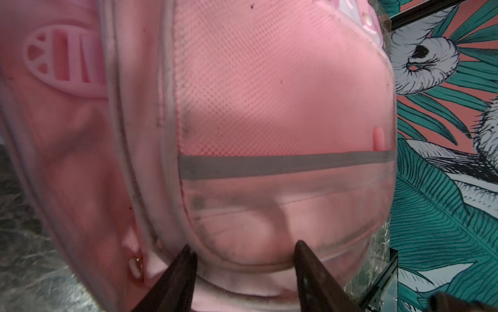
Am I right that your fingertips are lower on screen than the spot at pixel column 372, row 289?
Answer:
no
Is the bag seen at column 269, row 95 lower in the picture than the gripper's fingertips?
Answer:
no
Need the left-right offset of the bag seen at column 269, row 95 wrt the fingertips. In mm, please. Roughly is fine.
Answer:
14 right
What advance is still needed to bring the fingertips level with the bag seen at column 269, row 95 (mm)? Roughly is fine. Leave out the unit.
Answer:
31
